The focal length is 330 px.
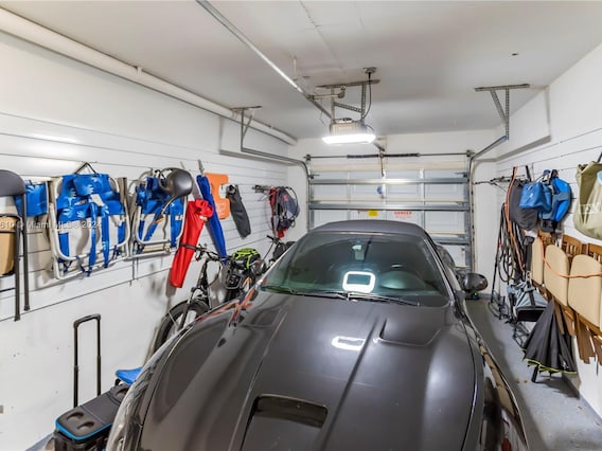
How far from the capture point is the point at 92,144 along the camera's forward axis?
2.81 meters

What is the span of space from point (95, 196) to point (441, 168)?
18.4ft

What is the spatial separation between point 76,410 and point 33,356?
793 mm

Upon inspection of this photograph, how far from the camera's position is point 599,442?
2.41 m

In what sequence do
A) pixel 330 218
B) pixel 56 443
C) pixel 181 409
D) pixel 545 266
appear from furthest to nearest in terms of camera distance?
1. pixel 330 218
2. pixel 545 266
3. pixel 56 443
4. pixel 181 409

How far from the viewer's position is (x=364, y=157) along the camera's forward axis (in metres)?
6.70

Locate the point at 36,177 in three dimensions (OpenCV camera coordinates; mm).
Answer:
(-1897, -347, 2395)

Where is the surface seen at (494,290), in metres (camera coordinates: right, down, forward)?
(3.25, 1.09, 5.49)

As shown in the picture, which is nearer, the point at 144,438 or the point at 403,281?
the point at 144,438

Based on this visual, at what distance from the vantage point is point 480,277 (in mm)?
2551

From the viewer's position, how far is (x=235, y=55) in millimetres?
2857

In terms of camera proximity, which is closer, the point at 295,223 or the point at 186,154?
the point at 186,154

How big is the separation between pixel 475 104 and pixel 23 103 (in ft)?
15.7

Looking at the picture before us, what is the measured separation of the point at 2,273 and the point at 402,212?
5.83m

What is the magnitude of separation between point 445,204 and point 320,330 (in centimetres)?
535

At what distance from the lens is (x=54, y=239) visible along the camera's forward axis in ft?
7.73

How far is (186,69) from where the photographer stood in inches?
125

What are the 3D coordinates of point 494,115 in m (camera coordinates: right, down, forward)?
(2.94, -1.67, 4.97)

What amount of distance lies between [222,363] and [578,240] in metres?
3.16

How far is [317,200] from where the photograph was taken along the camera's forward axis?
6.99 m

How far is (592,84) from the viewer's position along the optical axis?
9.03ft

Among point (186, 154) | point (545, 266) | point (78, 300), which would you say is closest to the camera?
point (78, 300)
